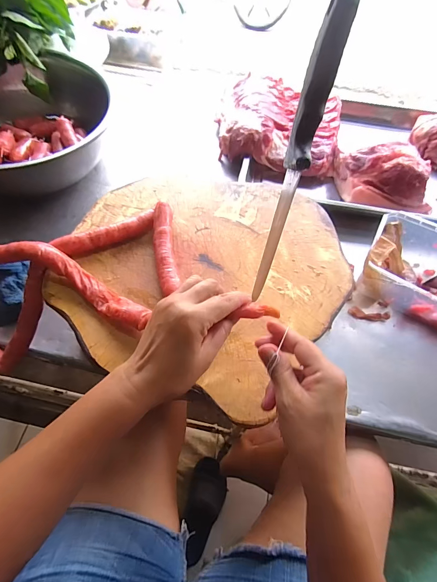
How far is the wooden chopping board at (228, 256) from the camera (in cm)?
45.6
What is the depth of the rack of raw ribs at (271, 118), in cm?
72.3
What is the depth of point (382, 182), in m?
0.592
